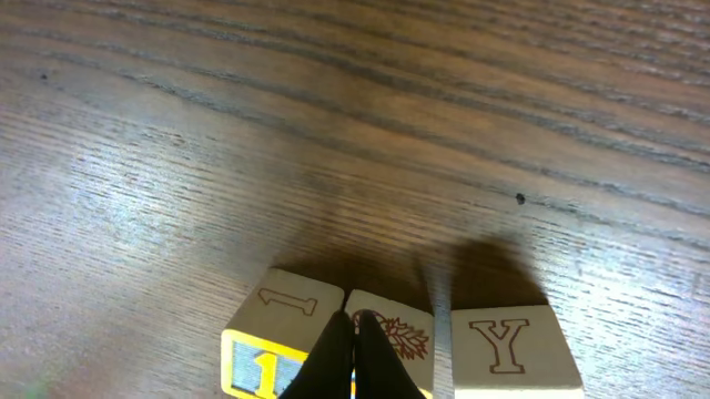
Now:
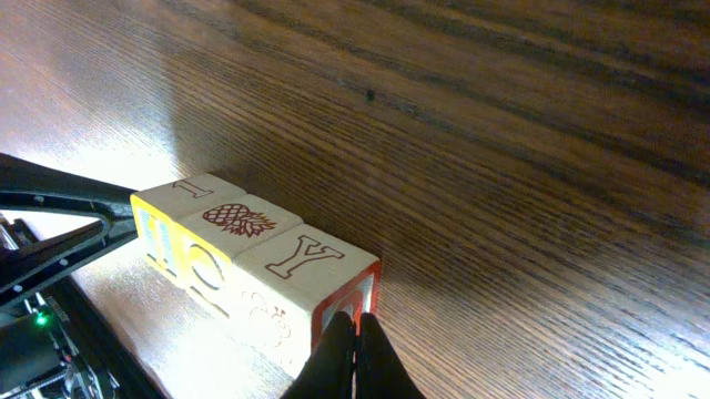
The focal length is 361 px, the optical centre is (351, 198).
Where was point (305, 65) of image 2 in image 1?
[440, 173]
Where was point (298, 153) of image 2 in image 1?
[422, 252]
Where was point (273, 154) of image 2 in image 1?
[383, 256]
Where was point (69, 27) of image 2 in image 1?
out of view
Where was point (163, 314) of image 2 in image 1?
out of view
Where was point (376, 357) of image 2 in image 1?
on the gripper
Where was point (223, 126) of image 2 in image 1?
[302, 234]
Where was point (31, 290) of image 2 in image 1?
out of view
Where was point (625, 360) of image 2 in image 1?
out of view
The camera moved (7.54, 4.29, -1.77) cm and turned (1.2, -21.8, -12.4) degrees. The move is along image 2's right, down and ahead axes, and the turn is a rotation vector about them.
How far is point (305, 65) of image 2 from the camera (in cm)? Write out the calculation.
Match in image 1: (440, 173)
Lens distortion: small
Without the rotation = (440, 173) rotated by (-1.2, 21.8, 12.4) degrees = (612, 217)
Disparity in x = 612 - 305 = 307 px
Pixels from centre = 612 - 351 = 261 px
Depth = (focal length × move right - pixels from centre × move ahead) / disparity = (361 × 7.54 - 261 × (-1.77)) / 307 = (2721.94 - (-461.97)) / 307 = 3183.91 / 307 = 10.4 cm
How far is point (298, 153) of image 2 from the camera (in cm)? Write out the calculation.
Match in image 1: (422, 252)
Lens distortion: small
Without the rotation = (422, 252) rotated by (-1.2, 21.8, 12.4) degrees = (566, 302)
Disparity in x = 566 - 298 = 268 px
Pixels from centre = 566 - 351 = 215 px
Depth = (focal length × move right - pixels from centre × move ahead) / disparity = (361 × 7.54 - 215 × (-1.77)) / 268 = (2721.94 - (-380.55)) / 268 = 3102.49 / 268 = 11.6 cm
